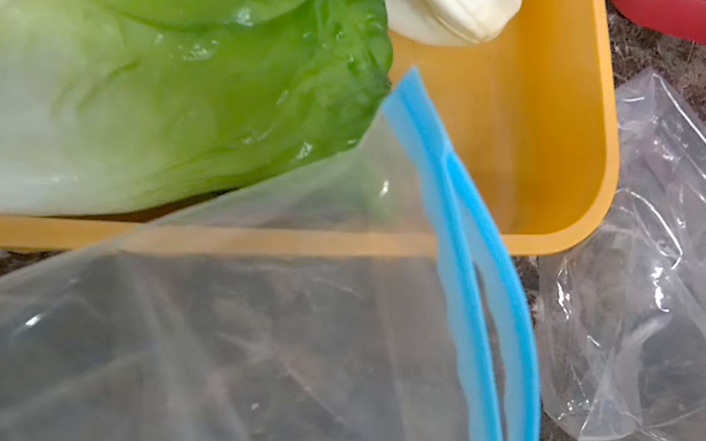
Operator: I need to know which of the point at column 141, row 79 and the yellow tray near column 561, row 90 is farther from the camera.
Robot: the yellow tray near column 561, row 90
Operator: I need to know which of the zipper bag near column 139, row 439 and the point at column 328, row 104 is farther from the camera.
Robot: the zipper bag near column 139, row 439
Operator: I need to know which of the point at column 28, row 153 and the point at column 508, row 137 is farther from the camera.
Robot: the point at column 508, row 137
